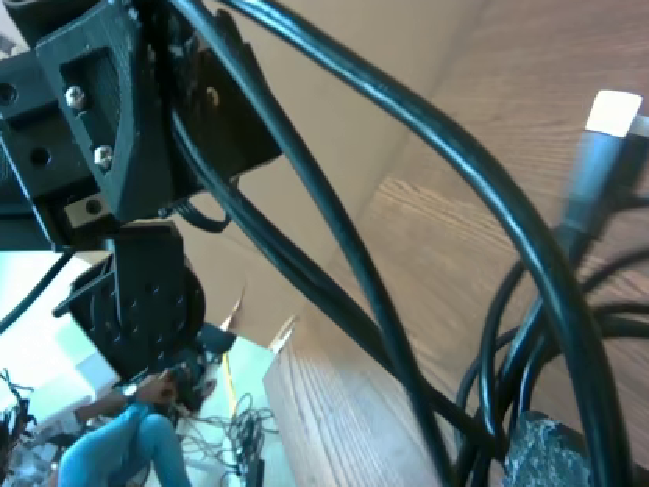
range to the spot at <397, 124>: 88.5 centimetres.
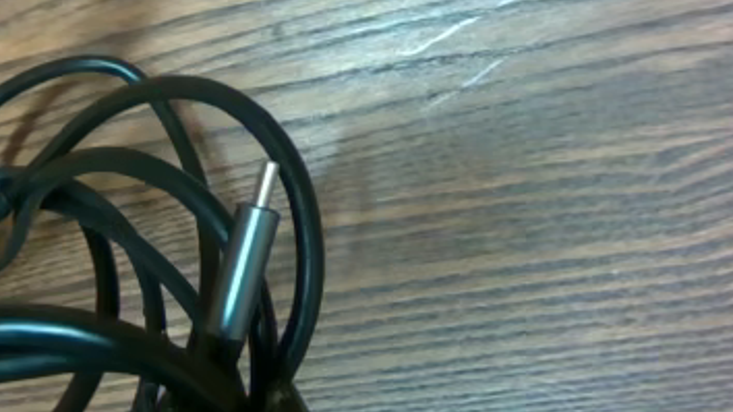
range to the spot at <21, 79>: 17.1 centimetres.
